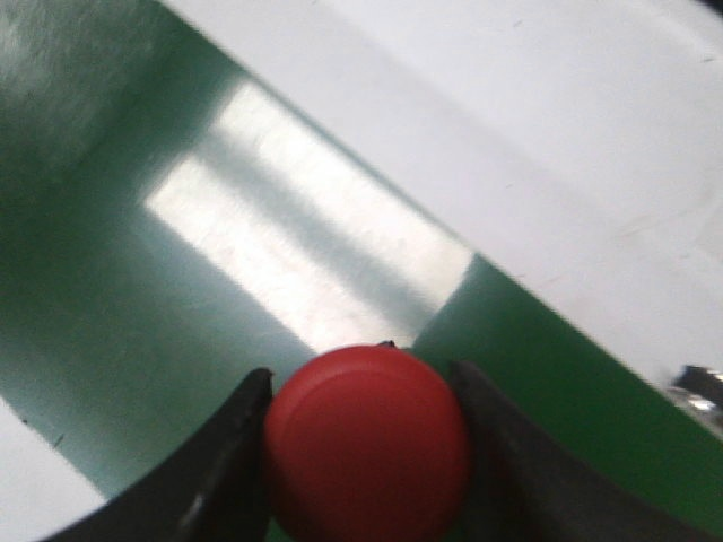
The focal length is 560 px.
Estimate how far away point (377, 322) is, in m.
0.201
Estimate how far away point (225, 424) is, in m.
0.089
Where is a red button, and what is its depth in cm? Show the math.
Position in the image: (367, 454)
Edges: (264, 443), (468, 443)
Size in the image = 468 - 264 = 204 px
Physical size: about 3.4 cm
Distance = focal length * physical size / size in the image = 560 * 3.4 / 204 = 9.3 cm
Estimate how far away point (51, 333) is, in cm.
20.2
